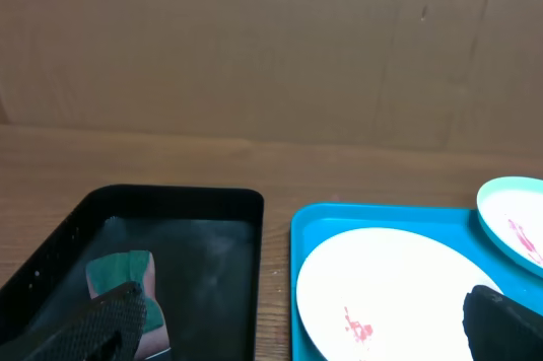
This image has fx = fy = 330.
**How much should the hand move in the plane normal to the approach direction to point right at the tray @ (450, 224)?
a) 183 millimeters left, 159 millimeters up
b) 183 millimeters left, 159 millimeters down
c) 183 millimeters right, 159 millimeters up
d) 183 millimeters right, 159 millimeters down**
d

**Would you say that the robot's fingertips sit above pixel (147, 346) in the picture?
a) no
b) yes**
b

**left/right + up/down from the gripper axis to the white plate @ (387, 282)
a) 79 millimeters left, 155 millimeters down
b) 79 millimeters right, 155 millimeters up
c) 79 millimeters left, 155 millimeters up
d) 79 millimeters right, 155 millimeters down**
d

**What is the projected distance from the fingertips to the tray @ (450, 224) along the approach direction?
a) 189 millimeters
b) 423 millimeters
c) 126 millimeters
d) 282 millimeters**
d

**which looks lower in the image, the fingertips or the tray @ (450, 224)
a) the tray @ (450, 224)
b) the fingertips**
b

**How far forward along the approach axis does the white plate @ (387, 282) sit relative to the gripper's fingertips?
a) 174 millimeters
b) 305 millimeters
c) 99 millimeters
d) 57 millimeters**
a

